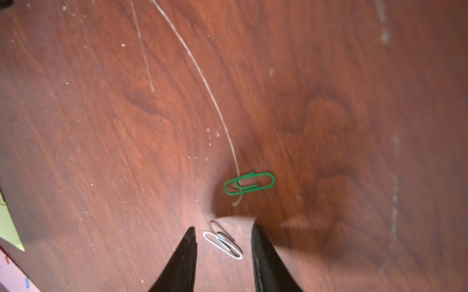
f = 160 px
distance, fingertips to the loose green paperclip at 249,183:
3.3cm
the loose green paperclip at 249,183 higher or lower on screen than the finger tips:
higher
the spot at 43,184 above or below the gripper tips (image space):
above
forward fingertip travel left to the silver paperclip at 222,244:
0.5cm
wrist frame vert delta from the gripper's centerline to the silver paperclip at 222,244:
down: 1.4cm
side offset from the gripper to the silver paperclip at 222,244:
left: 0.3cm
